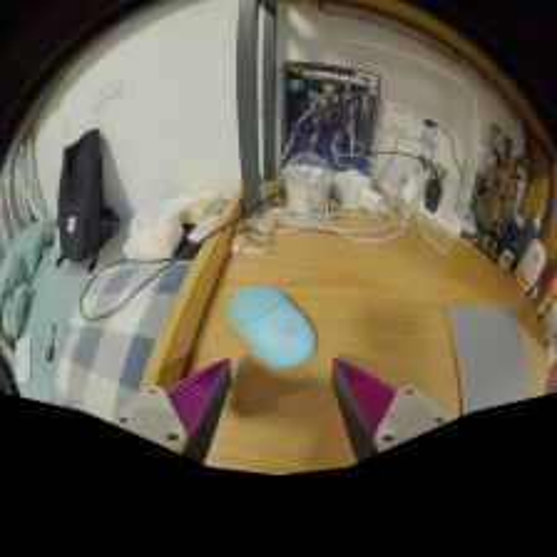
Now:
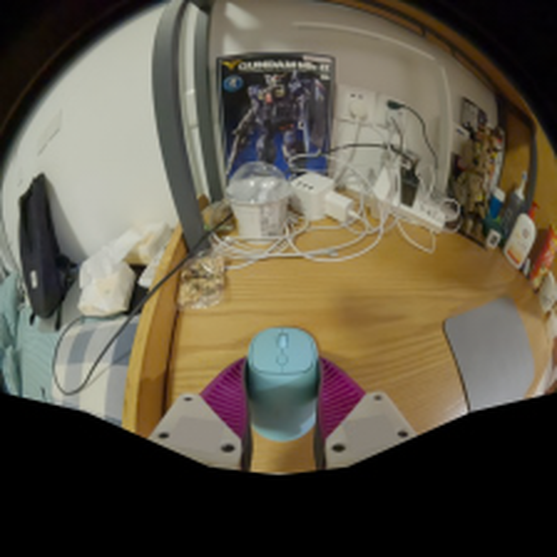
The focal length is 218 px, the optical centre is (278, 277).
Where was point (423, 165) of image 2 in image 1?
[450, 179]
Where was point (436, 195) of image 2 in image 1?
[458, 207]
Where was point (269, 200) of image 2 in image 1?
[317, 183]
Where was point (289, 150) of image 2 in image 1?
[337, 148]
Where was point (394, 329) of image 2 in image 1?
[401, 299]
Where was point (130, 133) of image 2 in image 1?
[197, 109]
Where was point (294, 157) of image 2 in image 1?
[340, 155]
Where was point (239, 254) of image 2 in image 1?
[286, 222]
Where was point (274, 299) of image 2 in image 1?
[309, 259]
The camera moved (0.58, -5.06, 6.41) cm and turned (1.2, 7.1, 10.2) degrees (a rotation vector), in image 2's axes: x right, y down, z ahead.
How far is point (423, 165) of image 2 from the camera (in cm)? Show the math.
In image 1: (450, 179)
Lens distortion: too large to triangulate
Depth by eye: about 40.9 cm
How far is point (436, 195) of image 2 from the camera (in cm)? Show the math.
In image 1: (458, 207)
Lens distortion: too large to triangulate
Depth by eye: about 41.2 cm
